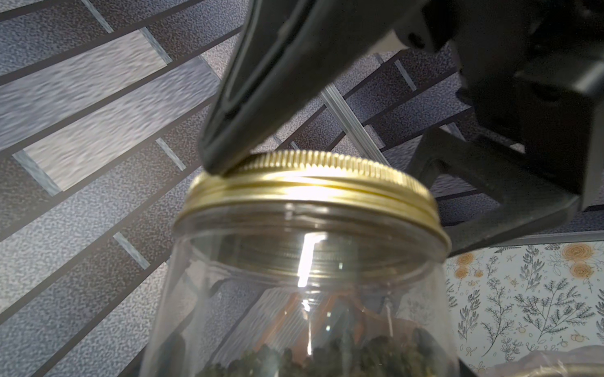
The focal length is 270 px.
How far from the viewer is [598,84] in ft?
0.225

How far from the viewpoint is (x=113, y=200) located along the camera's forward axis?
448 mm

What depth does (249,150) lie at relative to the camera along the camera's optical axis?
6.7 cm

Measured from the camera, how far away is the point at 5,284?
360mm

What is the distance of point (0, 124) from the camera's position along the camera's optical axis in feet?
1.299

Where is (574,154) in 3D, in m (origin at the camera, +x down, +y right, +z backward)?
(-0.010, 0.081, -0.085)

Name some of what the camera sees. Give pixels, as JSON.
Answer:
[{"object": "gold ribbed lid", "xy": [314, 186]}]

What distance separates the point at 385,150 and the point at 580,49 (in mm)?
697

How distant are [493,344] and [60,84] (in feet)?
2.780

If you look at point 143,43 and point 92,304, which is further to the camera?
point 143,43

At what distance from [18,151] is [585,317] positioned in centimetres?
89.4

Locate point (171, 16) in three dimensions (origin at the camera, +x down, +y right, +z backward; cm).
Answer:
(-33.9, -27.5, -56.6)

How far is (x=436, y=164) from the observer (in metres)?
0.135

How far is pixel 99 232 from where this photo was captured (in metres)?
0.429

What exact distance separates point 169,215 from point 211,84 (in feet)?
0.906

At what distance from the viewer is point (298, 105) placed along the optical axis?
0.061 m

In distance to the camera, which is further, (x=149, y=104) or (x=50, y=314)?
(x=149, y=104)

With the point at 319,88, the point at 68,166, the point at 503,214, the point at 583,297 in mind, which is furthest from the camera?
the point at 583,297
